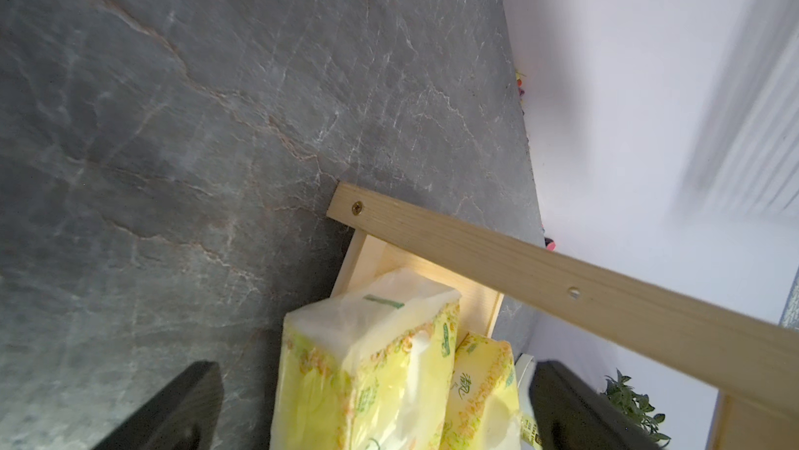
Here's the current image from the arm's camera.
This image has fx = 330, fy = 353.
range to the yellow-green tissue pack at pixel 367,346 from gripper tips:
3.2 centimeters.
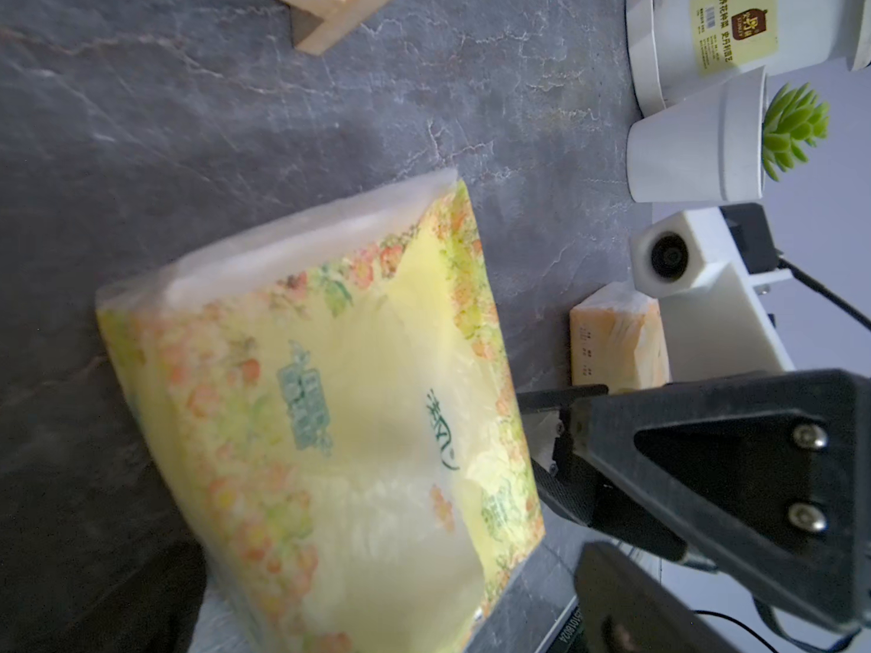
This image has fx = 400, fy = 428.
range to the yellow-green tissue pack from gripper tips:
5.2 centimeters.
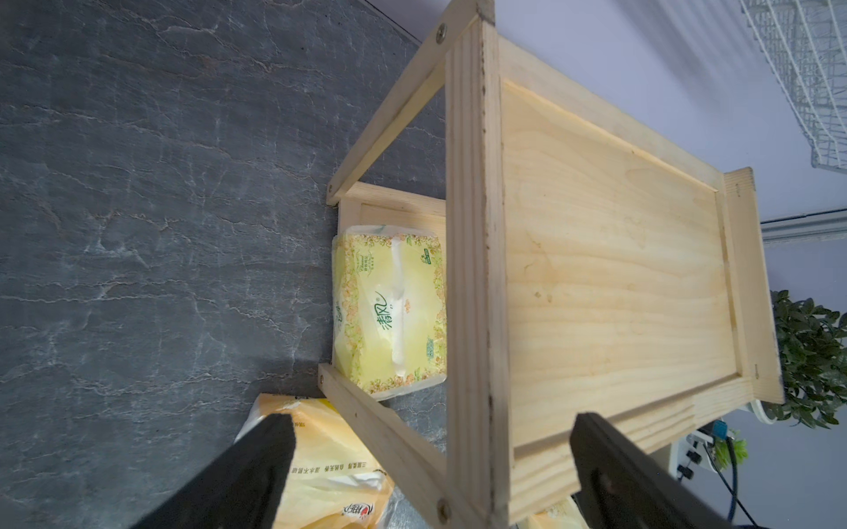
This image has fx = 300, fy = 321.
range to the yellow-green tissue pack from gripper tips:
15.6 centimeters.
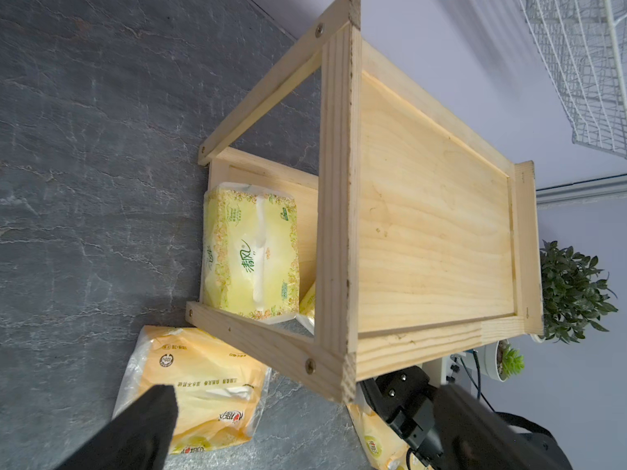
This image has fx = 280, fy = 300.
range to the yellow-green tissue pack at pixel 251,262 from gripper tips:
18.8 centimeters.
